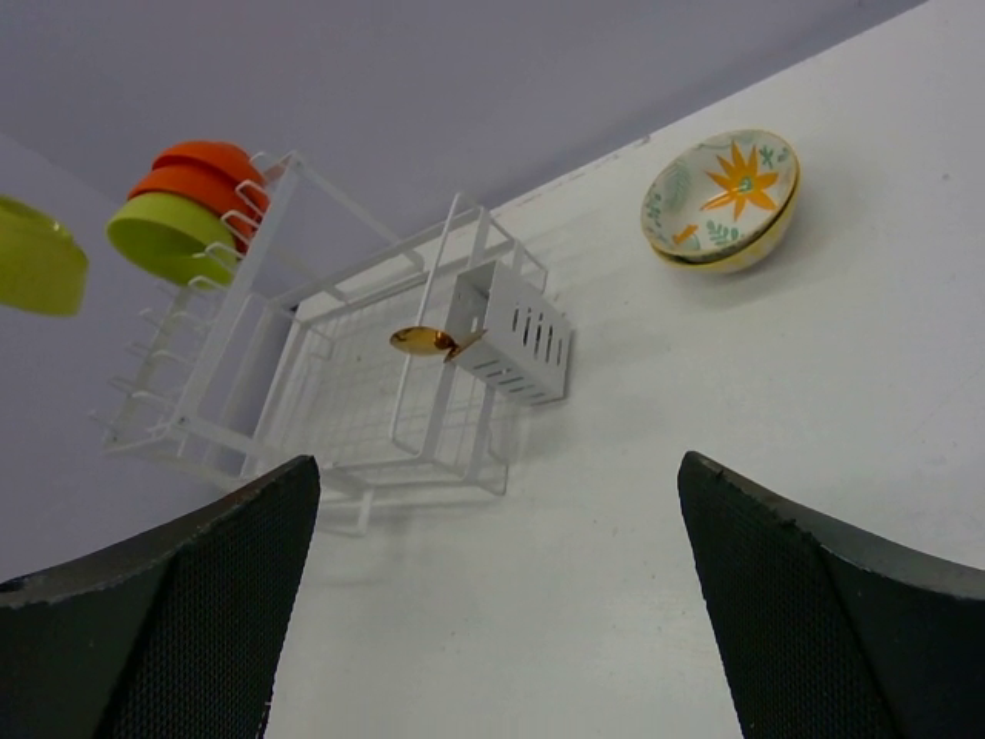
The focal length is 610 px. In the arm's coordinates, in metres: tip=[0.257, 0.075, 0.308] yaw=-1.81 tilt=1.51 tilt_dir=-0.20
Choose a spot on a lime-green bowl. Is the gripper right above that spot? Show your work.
Lime-green bowl: pixel (42, 262)
Spot straight below the gripper: (837, 650)
Offset right in the image ≈ -0.349 m
Offset up in the image ≈ 0.237 m
Image right, in the arm's axes = (cos(yaw), sin(yaw)) = (cos(-1.81), sin(-1.81)) = (-0.237, -0.972)
Image up, in the arm's axes = (-sin(yaw), cos(yaw)) = (0.972, -0.237)
Move = offset right × image right + offset up × image up = -0.349 × (-0.237, -0.972) + 0.237 × (0.972, -0.237) = (0.313, 0.283) m
New position = tip + move = (0.257, 0.075) + (0.313, 0.283) = (0.570, 0.358) m
Length of the move = √(0.313² + 0.283²) = 0.422 m
Lined up (within 0.02 m)? 0.422 ≥ 0.02, so no
